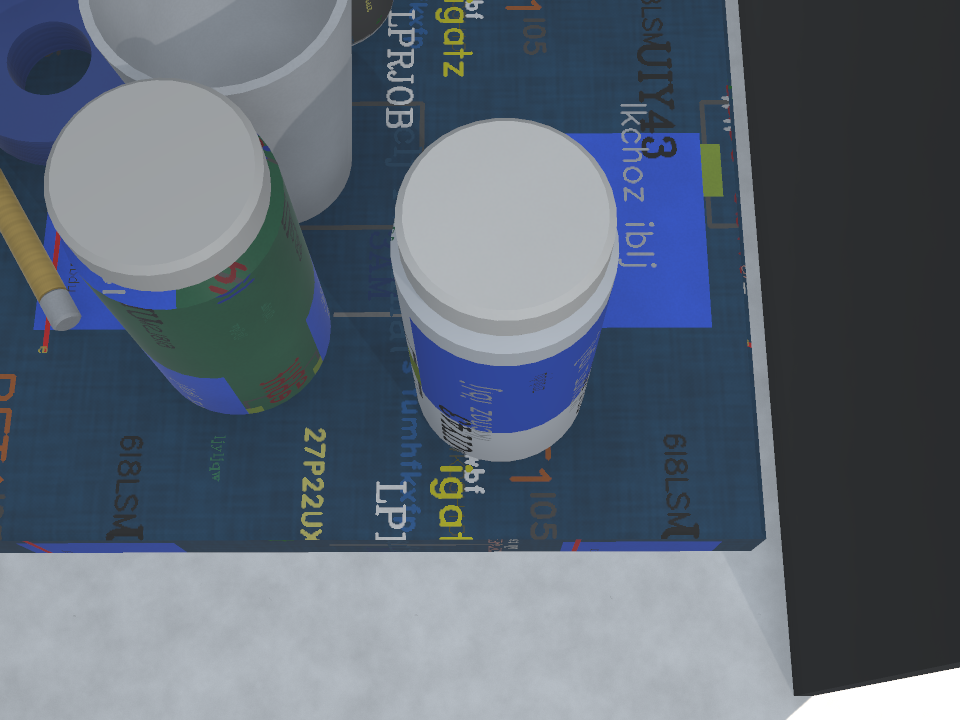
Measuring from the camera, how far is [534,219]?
0.978ft

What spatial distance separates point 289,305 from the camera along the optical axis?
36.9cm

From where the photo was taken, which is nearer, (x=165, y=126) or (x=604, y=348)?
(x=165, y=126)

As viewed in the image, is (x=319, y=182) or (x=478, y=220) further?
(x=319, y=182)

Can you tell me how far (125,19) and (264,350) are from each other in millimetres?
114

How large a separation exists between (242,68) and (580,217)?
202mm

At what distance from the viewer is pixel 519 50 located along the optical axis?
479 mm

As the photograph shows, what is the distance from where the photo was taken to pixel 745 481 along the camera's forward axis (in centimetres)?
42.4

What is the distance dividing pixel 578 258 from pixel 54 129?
0.245 meters

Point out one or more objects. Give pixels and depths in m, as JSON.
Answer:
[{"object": "cup", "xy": [243, 52], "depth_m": 0.442}]

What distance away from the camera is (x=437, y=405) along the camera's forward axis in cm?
38.2

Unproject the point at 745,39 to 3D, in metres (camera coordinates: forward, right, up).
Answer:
(1.500, 0.330, 0.398)

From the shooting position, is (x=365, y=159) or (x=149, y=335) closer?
(x=149, y=335)

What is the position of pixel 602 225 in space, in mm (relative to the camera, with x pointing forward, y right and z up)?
(297, 30, 33)

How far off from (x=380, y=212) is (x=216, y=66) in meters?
0.080

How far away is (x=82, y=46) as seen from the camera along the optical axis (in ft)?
1.562

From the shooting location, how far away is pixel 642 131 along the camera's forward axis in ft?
1.532

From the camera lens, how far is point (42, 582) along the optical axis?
4.321 feet
